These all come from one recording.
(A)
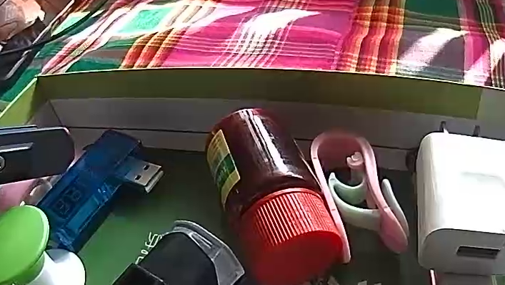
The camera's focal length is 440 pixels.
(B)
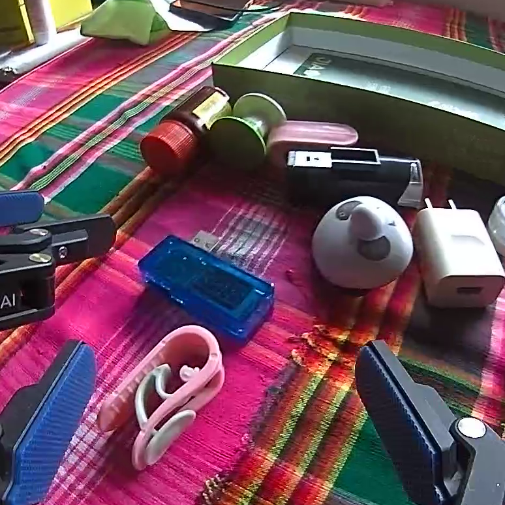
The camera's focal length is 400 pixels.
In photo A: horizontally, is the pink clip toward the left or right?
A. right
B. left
A. right
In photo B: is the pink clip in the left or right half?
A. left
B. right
A. left
